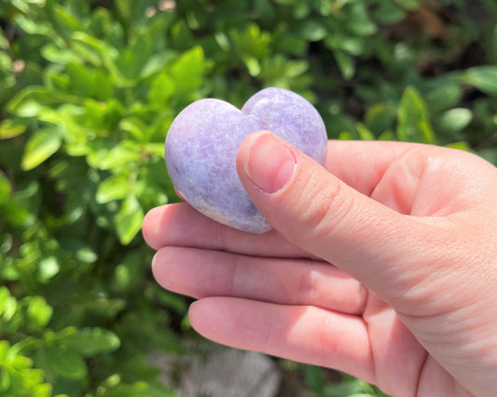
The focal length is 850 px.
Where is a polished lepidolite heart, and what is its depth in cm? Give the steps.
Pixel: (221, 143)
Edges: (176, 188), (309, 102)
Size in the image = √((309 − 176)² + (188 − 102)²) = 158 px
Physical size ≈ 4.7 cm
Distance from the camera = focal length × physical size / size in the image = 850 × 4.7 / 158 = 25.3 cm
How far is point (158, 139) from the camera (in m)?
0.285
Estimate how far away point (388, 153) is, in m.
0.291
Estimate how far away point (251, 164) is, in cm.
23.0
